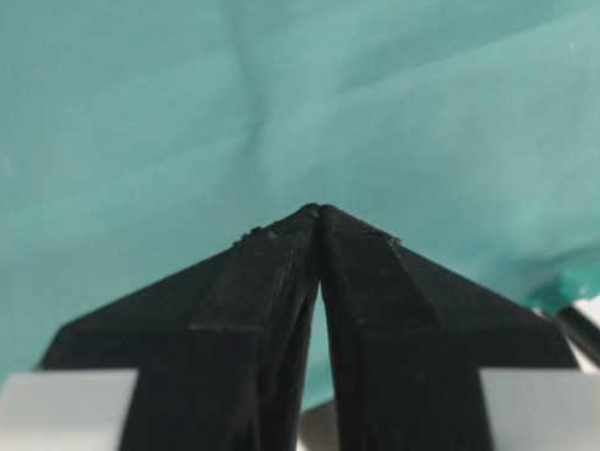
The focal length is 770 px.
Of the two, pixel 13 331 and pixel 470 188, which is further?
pixel 470 188

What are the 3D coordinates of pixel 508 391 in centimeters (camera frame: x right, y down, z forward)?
(2.2, 1.7, 8.1)

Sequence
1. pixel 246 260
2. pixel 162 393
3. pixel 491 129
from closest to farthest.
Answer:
pixel 162 393 → pixel 246 260 → pixel 491 129

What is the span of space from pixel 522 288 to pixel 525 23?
8.76 inches

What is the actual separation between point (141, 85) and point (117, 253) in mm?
111

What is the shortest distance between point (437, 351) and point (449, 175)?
1.541 feet

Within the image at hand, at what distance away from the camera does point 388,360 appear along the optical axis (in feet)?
0.291

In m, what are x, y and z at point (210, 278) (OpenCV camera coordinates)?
(-0.013, 0.008, 0.113)

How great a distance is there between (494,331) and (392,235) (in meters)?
0.459

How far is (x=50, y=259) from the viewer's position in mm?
461

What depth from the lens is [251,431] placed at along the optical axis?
93 mm

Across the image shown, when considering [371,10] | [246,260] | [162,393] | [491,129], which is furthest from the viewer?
[491,129]

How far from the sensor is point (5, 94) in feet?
1.301

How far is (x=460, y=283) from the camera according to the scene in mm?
108

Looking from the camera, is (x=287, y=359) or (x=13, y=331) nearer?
(x=287, y=359)

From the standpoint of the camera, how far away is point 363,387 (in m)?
0.091

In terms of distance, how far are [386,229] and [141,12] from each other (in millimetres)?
235

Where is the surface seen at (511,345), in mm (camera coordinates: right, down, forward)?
(24, 14, 87)

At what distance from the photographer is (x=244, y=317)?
9.8cm

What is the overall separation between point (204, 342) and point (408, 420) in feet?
0.083

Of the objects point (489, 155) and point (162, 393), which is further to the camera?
point (489, 155)

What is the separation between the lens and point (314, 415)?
0.602 meters

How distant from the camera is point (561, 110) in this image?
55.8 centimetres
